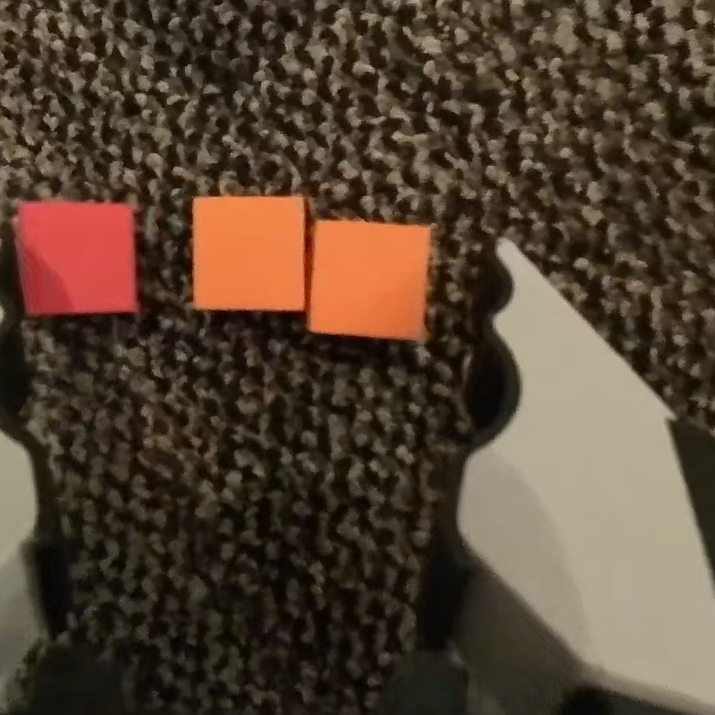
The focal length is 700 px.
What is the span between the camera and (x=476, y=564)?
0.074 m

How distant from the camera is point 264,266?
15.3 cm

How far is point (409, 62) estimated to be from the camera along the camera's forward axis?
0.578 ft

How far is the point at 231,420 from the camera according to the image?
183 millimetres

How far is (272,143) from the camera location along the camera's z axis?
176 mm

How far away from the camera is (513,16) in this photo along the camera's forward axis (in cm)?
17.6

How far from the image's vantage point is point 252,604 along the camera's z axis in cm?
18.8

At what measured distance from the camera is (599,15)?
7.00 inches

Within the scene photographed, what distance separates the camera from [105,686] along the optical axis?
0.194 ft
